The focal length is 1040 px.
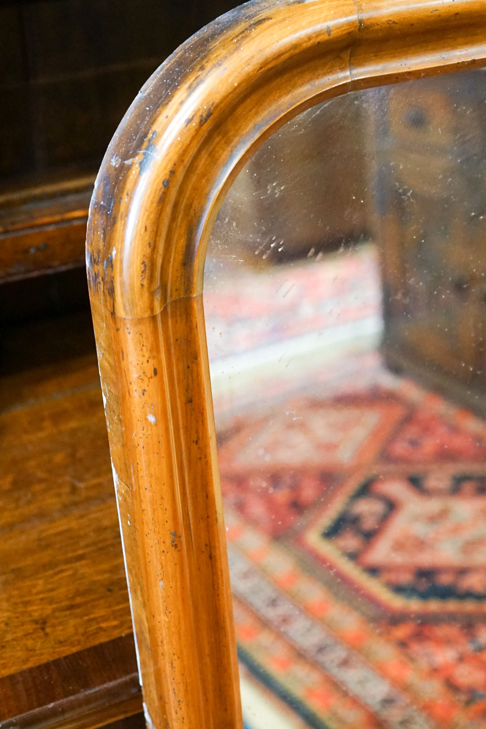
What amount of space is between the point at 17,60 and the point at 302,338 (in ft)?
3.80

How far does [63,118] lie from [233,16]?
121cm

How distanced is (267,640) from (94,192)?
0.26 m

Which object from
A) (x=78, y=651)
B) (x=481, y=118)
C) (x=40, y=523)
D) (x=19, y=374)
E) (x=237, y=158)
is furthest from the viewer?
(x=19, y=374)

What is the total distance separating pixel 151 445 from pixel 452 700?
0.30 meters

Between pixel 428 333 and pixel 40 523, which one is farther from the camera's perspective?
pixel 40 523

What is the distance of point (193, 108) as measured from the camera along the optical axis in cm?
42

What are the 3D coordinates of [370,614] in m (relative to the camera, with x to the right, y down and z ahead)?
(0.07, 0.14, 0.59)

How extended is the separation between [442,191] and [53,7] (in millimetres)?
1152

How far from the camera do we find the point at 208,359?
481 millimetres

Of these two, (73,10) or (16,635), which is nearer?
(16,635)

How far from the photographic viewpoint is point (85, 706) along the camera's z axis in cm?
86

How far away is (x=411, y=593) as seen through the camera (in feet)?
1.97

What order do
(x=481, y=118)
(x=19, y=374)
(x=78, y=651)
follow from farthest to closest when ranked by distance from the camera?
(x=19, y=374)
(x=78, y=651)
(x=481, y=118)

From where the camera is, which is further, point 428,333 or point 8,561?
point 8,561

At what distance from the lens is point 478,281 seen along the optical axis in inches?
22.5

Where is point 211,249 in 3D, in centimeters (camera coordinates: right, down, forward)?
(-1, -5, 46)

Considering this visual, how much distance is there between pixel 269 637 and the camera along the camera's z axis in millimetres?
563

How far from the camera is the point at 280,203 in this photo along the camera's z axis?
1.55 ft

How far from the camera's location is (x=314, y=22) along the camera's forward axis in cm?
43

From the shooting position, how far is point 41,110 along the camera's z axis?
1.57 meters

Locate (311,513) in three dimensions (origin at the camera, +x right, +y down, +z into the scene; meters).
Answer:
(0.04, 0.08, 0.55)

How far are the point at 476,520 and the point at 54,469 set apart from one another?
72cm
